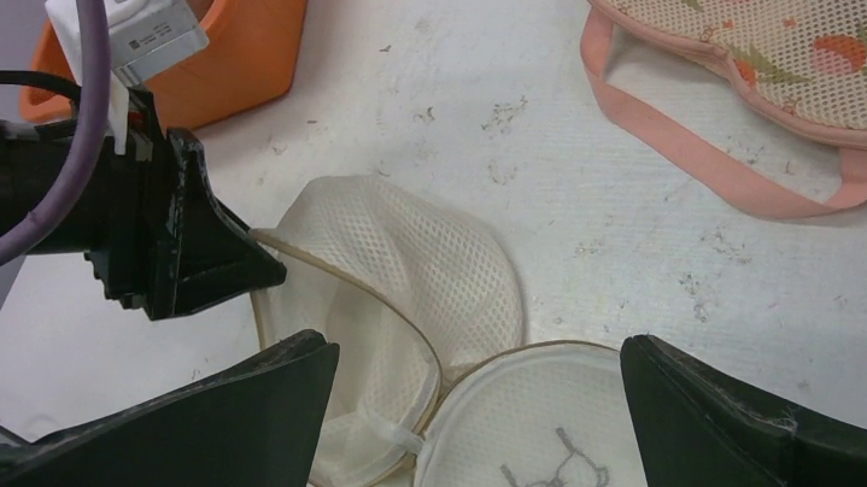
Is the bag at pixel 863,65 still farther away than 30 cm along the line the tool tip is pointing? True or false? false
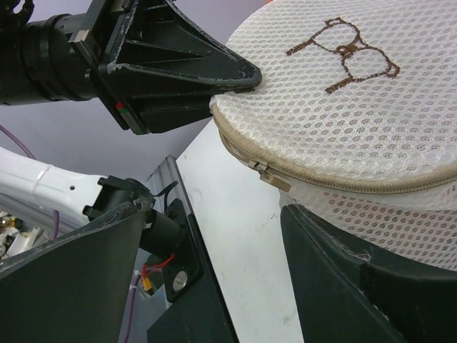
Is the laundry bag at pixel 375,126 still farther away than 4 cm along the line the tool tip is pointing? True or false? false
